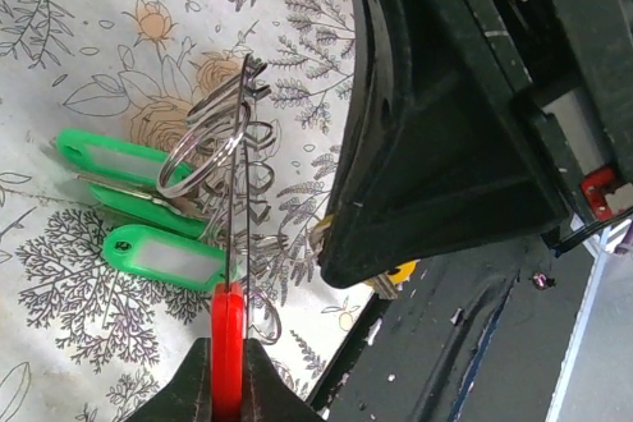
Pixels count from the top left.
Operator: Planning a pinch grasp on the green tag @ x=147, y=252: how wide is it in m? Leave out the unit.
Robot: 0.017
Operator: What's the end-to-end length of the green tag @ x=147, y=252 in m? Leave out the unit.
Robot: 0.041
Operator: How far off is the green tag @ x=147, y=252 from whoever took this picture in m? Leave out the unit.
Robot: 0.183
